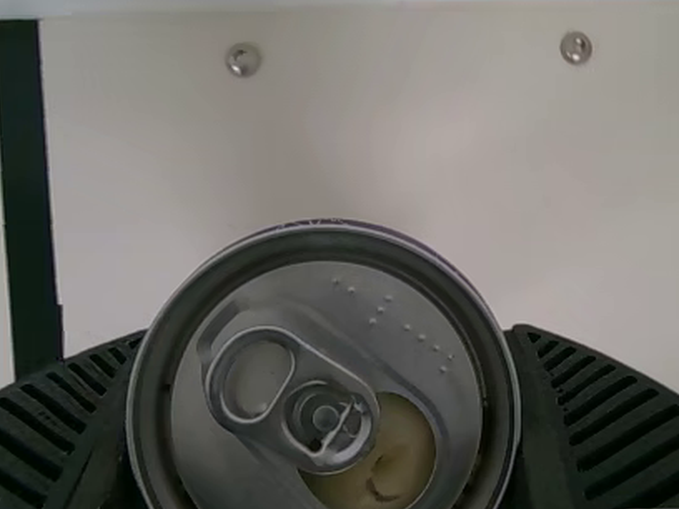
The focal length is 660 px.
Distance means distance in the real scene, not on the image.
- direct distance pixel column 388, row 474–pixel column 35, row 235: 0.219 metres.
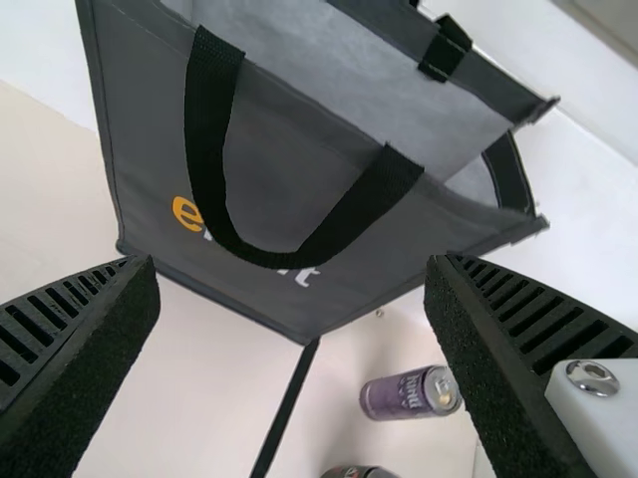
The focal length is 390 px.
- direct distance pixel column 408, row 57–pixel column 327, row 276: 0.199 metres.
